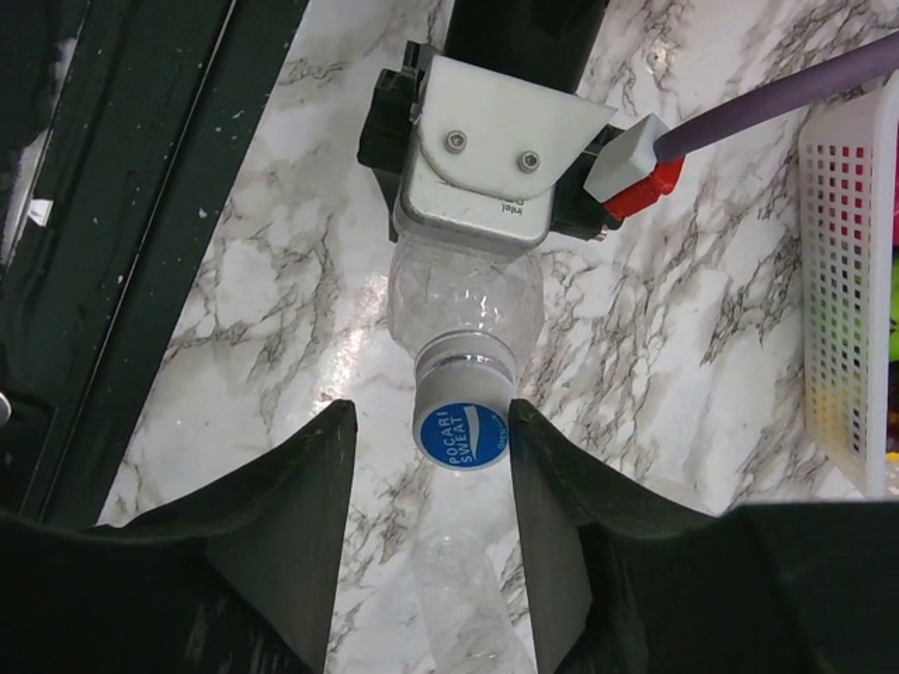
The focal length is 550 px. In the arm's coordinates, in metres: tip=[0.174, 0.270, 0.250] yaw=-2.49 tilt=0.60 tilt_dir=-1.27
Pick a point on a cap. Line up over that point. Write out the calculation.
Cap: at (467, 368)
Going straight down, the gripper lands at: (429, 410)
Offset right in the image ≈ 0.012 m
Offset up in the image ≈ 0.009 m
Image right, in the arm's axes = (cos(yaw), sin(yaw)) = (cos(-2.49), sin(-2.49)) = (-0.795, -0.606)
Image up, in the arm's axes = (-sin(yaw), cos(yaw)) = (0.606, -0.795)
Move = offset right · image right + offset up · image up = 0.012 · (-0.795, -0.606) + 0.009 · (0.606, -0.795) = (-0.004, -0.014) m
Goal = tip + move = (0.174, 0.270) + (-0.004, -0.014) = (0.170, 0.256) m
Distance to move = √((-0.004)² + (-0.014)²) = 0.015 m
Lined up already (within 0.02 m)? 0.015 < 0.02, so yes
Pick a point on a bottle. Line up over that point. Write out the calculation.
Bottle: at (472, 639)
Going straight down, the gripper lands at: (429, 410)
Offset right in the image ≈ 0.059 m
Offset up in the image ≈ -0.277 m
Image right, in the arm's axes = (cos(yaw), sin(yaw)) = (cos(-2.49), sin(-2.49)) = (-0.795, -0.606)
Image up, in the arm's axes = (-sin(yaw), cos(yaw)) = (0.606, -0.795)
Move = offset right · image right + offset up · image up = 0.059 · (-0.795, -0.606) + (-0.277) · (0.606, -0.795) = (-0.215, 0.184) m
Goal = tip + move = (0.174, 0.270) + (-0.215, 0.184) = (-0.041, 0.454) m
Distance to move = √((-0.215)² + 0.184²) = 0.283 m
Lined up already (within 0.02 m)? 0.283 ≥ 0.02, so no
